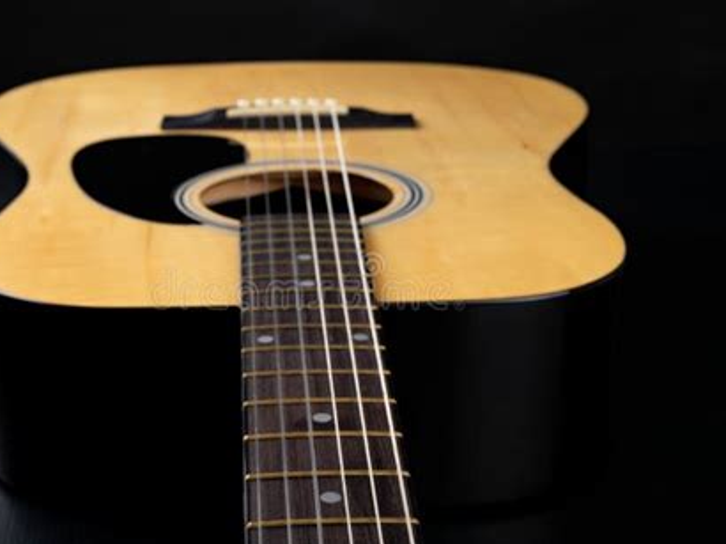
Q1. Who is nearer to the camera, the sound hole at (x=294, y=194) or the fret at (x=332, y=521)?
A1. The fret

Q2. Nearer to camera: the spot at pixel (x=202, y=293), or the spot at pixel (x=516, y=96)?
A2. The spot at pixel (x=202, y=293)

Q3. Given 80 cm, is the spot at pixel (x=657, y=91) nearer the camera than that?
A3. Nope

